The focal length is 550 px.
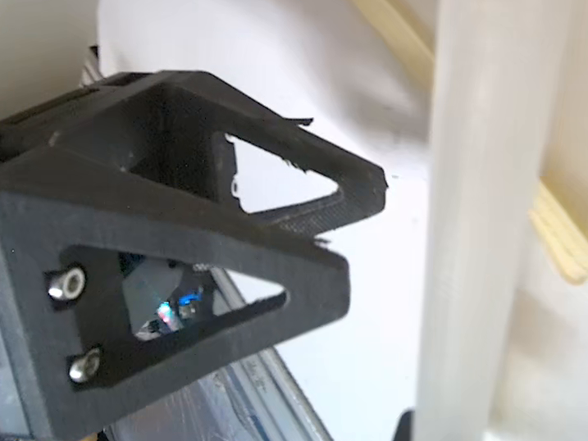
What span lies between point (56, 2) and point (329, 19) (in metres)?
0.10

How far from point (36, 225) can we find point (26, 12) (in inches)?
2.31

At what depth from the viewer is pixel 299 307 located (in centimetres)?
16.2

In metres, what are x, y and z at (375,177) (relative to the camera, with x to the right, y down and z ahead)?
(0.029, -0.014, 0.189)

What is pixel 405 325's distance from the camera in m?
0.23

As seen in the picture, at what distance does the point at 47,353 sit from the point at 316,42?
151 mm

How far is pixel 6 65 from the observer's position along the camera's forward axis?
0.17m

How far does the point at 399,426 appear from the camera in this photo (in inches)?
3.61

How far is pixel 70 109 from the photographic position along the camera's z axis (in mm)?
188

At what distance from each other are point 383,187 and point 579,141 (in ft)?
0.23

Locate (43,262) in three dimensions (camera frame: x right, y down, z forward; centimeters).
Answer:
(-5.9, 0.8, 15.7)

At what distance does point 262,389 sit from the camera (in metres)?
0.40

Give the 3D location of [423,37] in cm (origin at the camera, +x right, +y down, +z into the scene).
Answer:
(4.5, -5.9, 18.1)

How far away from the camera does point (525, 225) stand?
0.16 meters

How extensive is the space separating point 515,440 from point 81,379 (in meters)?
0.14

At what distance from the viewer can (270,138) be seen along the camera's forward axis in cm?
19.3

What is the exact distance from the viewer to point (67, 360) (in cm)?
16.6

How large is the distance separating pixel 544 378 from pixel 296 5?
182 mm
